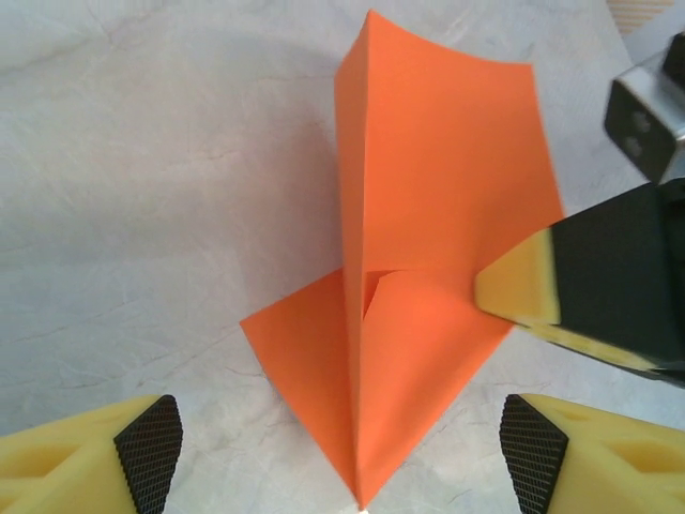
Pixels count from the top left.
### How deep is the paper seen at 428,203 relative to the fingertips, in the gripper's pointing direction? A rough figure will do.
10 cm

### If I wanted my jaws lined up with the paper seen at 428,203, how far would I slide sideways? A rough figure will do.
right by 4 cm

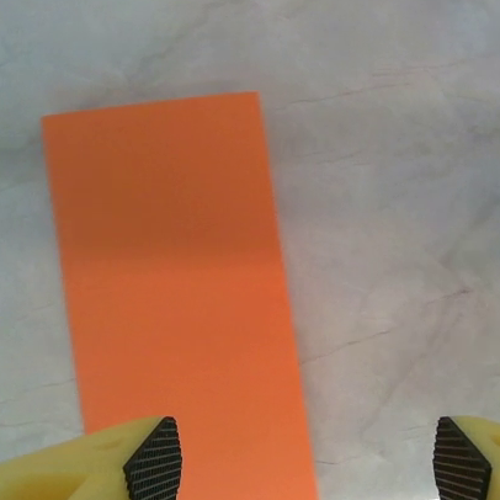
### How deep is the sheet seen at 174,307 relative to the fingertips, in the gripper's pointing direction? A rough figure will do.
12 cm

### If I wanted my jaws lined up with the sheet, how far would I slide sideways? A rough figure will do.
left by 6 cm

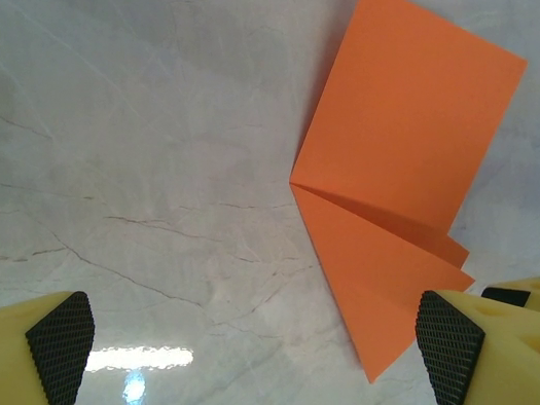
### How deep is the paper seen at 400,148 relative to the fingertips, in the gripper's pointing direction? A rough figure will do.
11 cm

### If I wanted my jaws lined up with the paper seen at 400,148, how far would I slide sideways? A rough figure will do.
right by 7 cm

